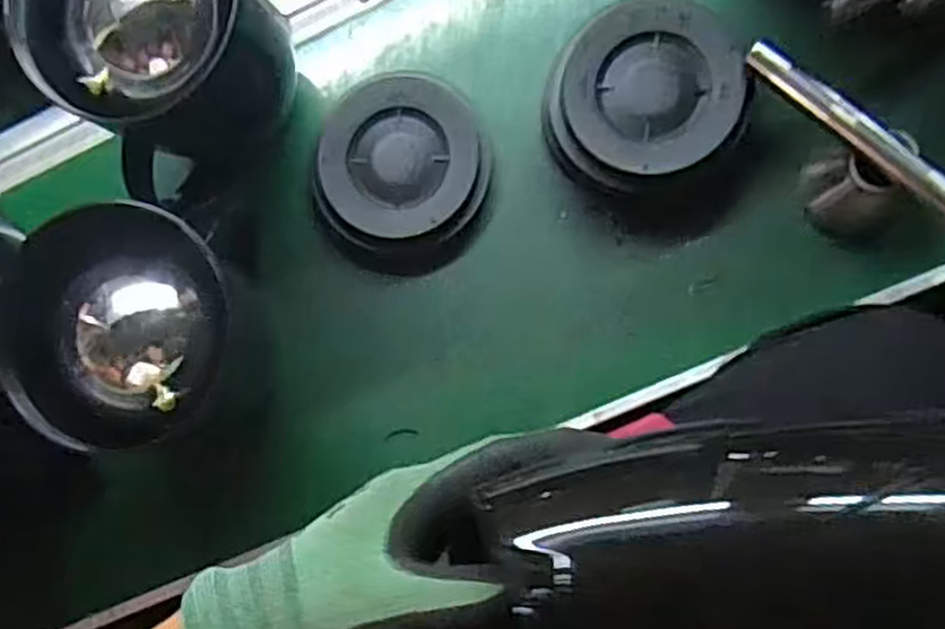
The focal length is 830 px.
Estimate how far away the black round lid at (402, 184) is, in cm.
57.1
